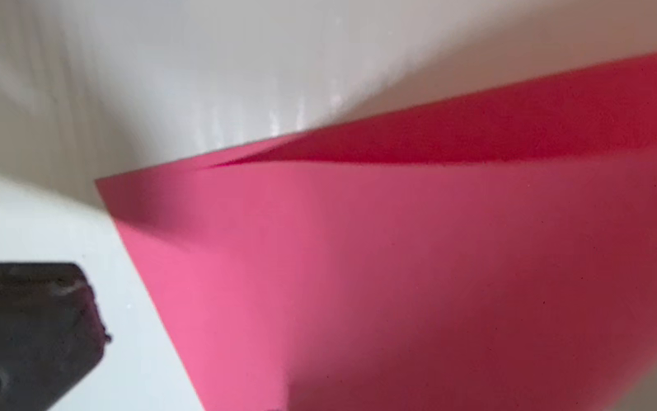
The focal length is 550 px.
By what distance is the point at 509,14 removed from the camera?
63mm

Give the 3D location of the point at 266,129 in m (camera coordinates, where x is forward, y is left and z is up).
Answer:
(0.090, 0.010, 0.012)

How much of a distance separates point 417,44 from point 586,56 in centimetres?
2.1

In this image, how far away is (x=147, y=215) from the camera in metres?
0.115

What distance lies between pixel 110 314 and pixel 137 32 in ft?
0.245

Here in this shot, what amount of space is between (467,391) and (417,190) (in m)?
0.031

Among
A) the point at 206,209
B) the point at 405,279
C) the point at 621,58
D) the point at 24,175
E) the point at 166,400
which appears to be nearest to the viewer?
the point at 621,58

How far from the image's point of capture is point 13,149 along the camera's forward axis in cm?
12.5

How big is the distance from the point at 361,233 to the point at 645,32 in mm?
45

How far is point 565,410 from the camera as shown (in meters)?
0.080

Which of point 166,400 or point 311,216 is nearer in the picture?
point 311,216

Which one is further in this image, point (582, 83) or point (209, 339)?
point (209, 339)

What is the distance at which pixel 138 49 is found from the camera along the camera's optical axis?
0.308ft

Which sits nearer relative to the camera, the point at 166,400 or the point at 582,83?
the point at 582,83

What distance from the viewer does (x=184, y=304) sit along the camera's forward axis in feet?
0.399

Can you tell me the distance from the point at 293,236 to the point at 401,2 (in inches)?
1.54

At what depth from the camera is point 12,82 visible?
114 mm

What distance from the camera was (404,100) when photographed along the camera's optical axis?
76mm

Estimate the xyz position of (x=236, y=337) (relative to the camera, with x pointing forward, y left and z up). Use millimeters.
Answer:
(114, 17, -23)

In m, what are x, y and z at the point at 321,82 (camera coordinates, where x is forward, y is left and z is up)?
(0.081, 0.001, 0.017)

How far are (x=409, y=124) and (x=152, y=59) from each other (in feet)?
0.151

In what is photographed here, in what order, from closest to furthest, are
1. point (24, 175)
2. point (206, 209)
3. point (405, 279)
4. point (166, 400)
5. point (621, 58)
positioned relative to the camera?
point (621, 58) < point (405, 279) < point (206, 209) < point (24, 175) < point (166, 400)

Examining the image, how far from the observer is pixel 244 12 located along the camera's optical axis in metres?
0.081
